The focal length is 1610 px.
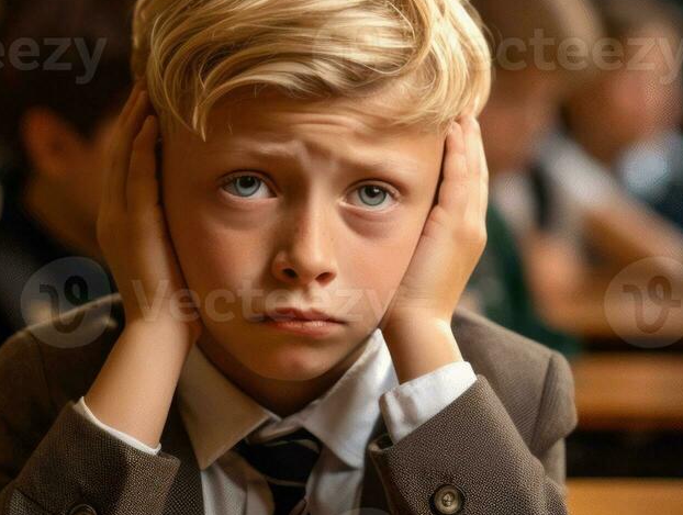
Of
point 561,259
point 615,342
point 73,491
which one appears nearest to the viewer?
point 73,491

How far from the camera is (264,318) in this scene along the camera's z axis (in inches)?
47.7

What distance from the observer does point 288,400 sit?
4.29 feet

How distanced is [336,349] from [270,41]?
0.78ft

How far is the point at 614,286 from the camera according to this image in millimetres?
4842

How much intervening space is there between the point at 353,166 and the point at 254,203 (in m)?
0.08

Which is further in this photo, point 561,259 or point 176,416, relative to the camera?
point 561,259

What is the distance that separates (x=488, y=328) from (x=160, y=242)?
11.8 inches

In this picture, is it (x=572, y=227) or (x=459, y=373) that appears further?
(x=572, y=227)

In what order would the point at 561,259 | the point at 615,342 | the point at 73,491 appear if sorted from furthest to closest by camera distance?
the point at 561,259
the point at 615,342
the point at 73,491

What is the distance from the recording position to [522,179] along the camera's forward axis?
15.6 feet

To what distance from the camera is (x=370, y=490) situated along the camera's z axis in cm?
129

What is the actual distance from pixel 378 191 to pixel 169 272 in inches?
6.9

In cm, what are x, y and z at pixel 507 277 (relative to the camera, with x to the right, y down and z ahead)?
(33, 4, 314)

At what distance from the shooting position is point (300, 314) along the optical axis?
47.3 inches

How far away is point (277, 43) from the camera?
1190 millimetres

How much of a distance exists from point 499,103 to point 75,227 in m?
1.52

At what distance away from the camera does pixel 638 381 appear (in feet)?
9.90

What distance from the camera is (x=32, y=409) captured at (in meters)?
1.32

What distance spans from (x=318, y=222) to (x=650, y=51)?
16.2ft

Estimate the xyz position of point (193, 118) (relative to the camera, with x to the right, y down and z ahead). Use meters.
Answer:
(-0.11, -0.10, 1.20)

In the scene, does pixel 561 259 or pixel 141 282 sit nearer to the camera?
pixel 141 282

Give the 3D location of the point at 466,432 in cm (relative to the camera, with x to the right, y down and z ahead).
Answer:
(9, 13, 117)
